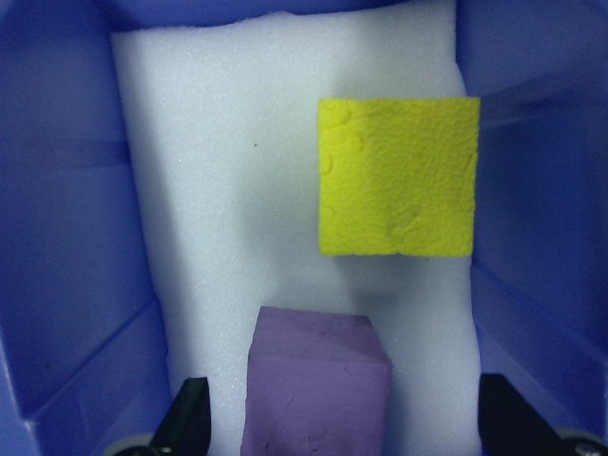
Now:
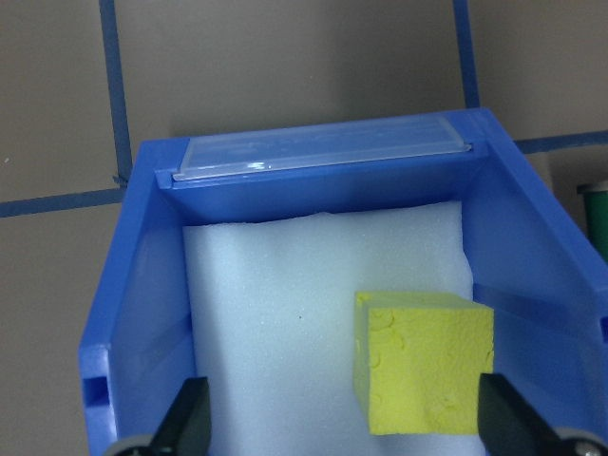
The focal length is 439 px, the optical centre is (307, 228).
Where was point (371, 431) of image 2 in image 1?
[322, 251]
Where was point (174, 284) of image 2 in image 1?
[94, 93]
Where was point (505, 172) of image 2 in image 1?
out of view
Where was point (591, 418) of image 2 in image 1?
[595, 214]
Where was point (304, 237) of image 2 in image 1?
[258, 46]
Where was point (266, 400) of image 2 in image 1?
[219, 241]
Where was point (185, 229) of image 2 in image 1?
[113, 36]
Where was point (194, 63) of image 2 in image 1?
out of view
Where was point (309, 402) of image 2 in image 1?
[268, 244]
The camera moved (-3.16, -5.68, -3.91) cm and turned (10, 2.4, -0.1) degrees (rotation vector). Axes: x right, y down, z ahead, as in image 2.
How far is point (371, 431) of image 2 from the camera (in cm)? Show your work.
In image 1: (322, 251)
Lens distortion: small
Corrected for the turn = (322, 251) rotated by (-10, -2.4, 0.1) degrees = (304, 329)
Disparity in y = 329 - 431 = -102 px
Pixels from centre = 329 - 228 = 101 px
Depth = (focal length * move down - pixels from centre * move ahead) / disparity = (439 * (-5.68) - 101 * (-3.91)) / (-102) = (-2493.52 - (-394.91)) / (-102) = -2098.61 / (-102) = 20.6 cm
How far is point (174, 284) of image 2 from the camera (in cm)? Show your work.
In image 1: (94, 93)
Lens distortion: small
Corrected for the turn = (94, 93) rotated by (-10, -2.4, 0.1) degrees = (79, 171)
Disparity in y = 171 - 284 = -113 px
Pixels from centre = 171 - 228 = -57 px
Depth = (focal length * move down - pixels from centre * move ahead) / disparity = (439 * (-5.68) - (-57) * (-3.91)) / (-113) = (-2493.52 - 222.87) / (-113) = -2716.39 / (-113) = 24.0 cm
